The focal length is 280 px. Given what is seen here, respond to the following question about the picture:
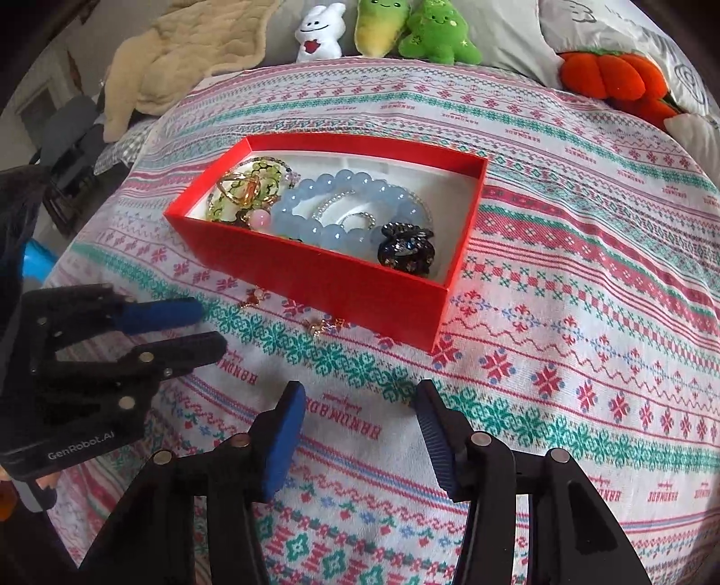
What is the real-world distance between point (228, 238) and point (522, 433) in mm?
170

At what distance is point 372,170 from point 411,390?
0.123 m

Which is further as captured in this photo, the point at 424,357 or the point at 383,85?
the point at 383,85

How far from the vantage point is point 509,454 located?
62 millimetres

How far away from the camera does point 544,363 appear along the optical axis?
115 millimetres

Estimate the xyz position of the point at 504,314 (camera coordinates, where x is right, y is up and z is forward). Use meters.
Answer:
(0.076, 0.001, 0.133)

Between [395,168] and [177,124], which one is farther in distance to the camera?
[177,124]

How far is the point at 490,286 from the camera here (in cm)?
14.2

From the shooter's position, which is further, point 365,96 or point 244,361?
point 365,96

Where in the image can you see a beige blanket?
(180, 59)

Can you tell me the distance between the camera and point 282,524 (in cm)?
9.7

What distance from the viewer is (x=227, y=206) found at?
0.509 ft

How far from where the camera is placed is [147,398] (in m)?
0.085

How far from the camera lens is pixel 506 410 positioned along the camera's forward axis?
0.111 m

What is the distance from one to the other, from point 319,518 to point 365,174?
0.567 feet

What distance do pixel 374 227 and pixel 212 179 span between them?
129mm

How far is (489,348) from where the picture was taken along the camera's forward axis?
12.5cm

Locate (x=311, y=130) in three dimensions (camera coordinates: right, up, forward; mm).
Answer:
(-49, 184, 228)
